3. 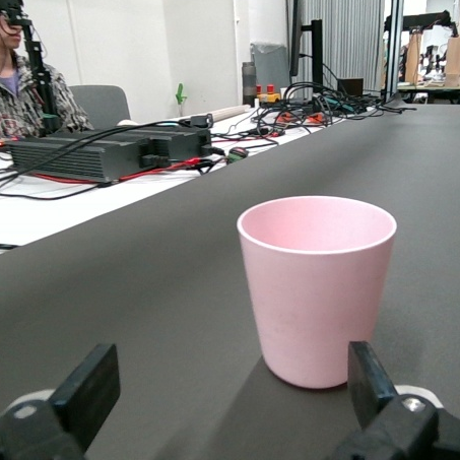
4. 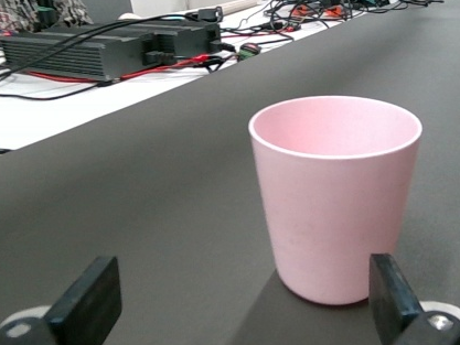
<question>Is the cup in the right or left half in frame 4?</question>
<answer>right</answer>
